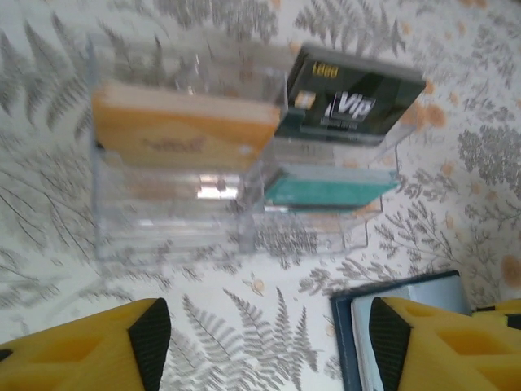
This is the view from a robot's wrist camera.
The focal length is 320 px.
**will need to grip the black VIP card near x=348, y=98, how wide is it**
About 5 centimeters across.

